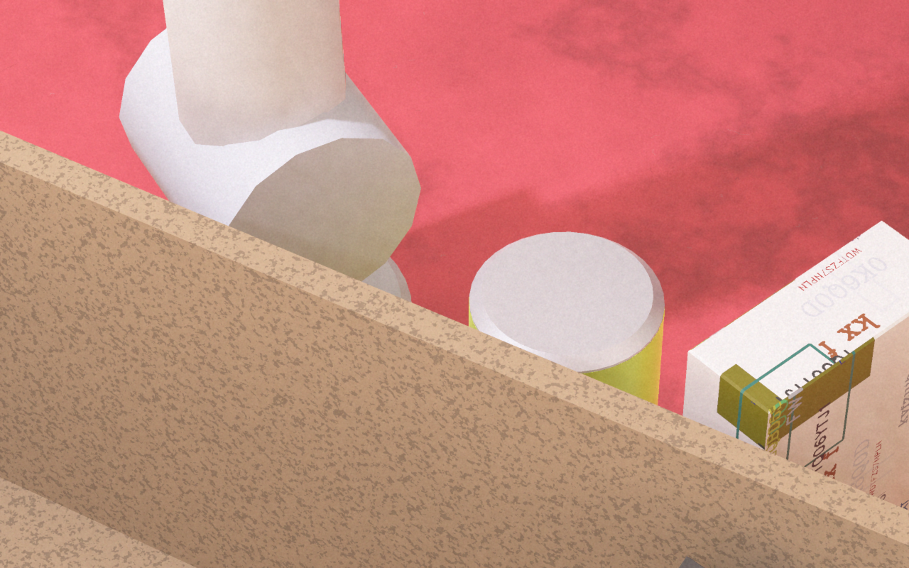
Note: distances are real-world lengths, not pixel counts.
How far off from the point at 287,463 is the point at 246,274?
85 millimetres

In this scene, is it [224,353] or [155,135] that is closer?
[224,353]

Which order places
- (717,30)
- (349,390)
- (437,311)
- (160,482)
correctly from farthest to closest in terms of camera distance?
(717,30)
(437,311)
(160,482)
(349,390)

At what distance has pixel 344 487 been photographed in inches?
45.70

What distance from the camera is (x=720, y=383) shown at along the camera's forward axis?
1081 millimetres

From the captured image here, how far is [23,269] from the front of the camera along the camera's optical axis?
1176 millimetres

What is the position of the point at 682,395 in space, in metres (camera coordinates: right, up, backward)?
(0.085, -0.042, -1.304)

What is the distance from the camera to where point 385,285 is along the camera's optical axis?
1.294m

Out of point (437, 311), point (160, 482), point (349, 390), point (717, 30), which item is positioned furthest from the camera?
point (717, 30)

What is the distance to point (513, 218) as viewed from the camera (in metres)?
1.369

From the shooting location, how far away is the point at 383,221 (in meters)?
1.222

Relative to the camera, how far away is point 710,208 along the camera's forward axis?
1374 mm

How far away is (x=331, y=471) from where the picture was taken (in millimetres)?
1159

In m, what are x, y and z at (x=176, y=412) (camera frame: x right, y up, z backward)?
(-0.095, -0.044, -1.184)

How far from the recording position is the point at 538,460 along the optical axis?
109.7 cm

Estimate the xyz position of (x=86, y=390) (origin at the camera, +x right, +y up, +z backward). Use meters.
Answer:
(-0.127, -0.037, -1.203)

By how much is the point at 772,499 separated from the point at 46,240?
0.268m

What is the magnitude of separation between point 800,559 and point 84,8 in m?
0.513

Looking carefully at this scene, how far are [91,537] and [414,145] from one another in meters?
0.239

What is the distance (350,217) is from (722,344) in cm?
17.8

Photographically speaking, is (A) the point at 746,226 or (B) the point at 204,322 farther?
(A) the point at 746,226

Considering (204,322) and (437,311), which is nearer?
(204,322)

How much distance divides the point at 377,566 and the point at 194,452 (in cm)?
7.5
